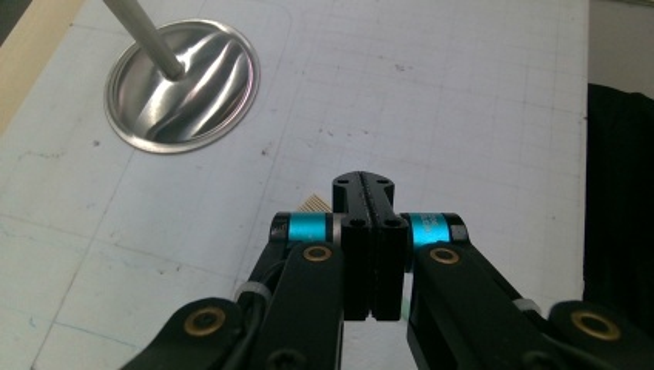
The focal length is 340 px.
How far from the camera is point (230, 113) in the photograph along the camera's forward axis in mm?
295

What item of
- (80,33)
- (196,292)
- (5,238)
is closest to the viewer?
(196,292)

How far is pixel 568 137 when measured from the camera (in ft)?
0.905

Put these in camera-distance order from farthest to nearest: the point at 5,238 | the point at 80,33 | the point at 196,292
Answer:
the point at 80,33 → the point at 5,238 → the point at 196,292

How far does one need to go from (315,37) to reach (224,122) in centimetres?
12.1

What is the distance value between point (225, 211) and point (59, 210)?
0.470ft

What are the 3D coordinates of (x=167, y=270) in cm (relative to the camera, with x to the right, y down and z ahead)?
(-12.4, 6.7, 25.8)

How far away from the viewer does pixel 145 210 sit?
27.5 centimetres

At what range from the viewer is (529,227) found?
255 millimetres

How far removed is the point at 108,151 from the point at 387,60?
26.4cm

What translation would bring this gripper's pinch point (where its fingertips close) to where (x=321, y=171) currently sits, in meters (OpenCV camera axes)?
(-0.014, -0.018, 0.164)

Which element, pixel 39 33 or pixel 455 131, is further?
pixel 39 33

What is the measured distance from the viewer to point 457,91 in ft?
0.968

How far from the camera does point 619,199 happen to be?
1.152 feet

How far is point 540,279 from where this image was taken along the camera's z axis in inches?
9.54

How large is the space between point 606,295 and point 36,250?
1.726 ft

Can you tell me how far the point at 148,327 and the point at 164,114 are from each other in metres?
0.175

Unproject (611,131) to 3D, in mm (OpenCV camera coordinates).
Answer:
(314, -58, 367)

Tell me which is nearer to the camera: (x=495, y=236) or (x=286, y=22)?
(x=495, y=236)

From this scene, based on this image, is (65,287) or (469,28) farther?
(469,28)

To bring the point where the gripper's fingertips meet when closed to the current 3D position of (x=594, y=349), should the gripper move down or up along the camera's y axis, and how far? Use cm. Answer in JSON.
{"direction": "down", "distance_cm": 1.8}

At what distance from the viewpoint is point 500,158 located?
273 mm

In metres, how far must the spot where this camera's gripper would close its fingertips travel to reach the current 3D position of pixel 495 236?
0.187

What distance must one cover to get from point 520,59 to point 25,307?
1.507ft

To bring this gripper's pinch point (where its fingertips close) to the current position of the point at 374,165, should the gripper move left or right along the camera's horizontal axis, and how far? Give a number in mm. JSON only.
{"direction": "right", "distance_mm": 29}

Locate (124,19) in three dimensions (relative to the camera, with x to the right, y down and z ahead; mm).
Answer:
(-142, -116, 233)

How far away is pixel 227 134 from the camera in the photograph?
0.294 metres
